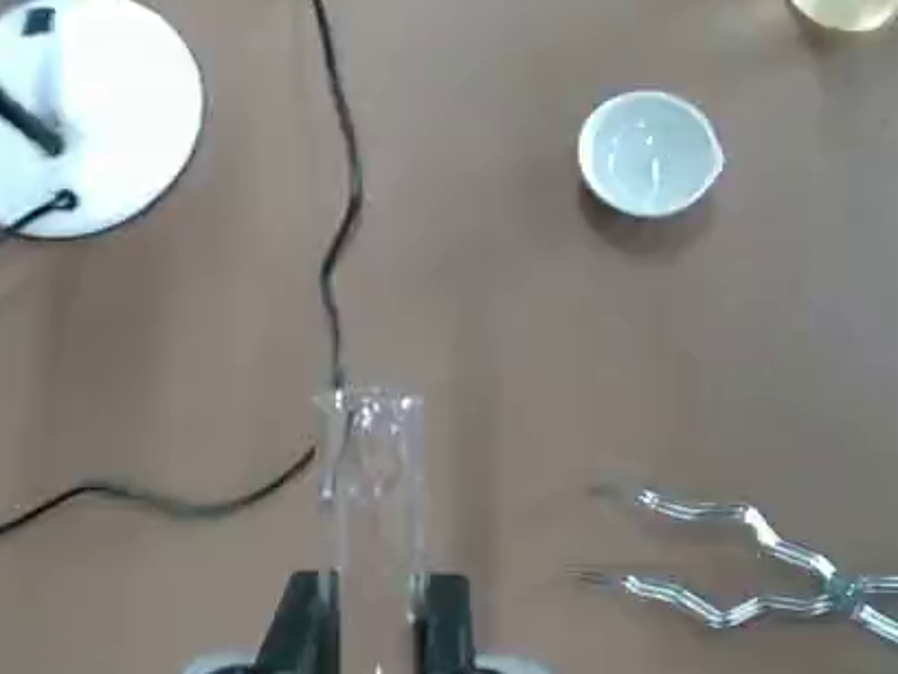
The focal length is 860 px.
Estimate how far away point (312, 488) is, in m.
0.40
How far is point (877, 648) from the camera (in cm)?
37.3
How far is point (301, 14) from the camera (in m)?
0.47
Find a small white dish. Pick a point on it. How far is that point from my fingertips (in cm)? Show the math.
Where the fingertips would meet: pixel (382, 618), depth ≈ 15.6 cm
Small white dish: pixel (650, 152), depth ≈ 41.5 cm
Forward = object depth − fingertip depth = 41.5 − 15.6 = 25.9 cm
Right of the fingertips ≈ 11.7 cm
Down from the fingertips ≈ -14.3 cm
Straight-line distance = √(forward² + right² + down²) = √(25.9² + 11.7² + (-14.3)²) = 31.8 cm
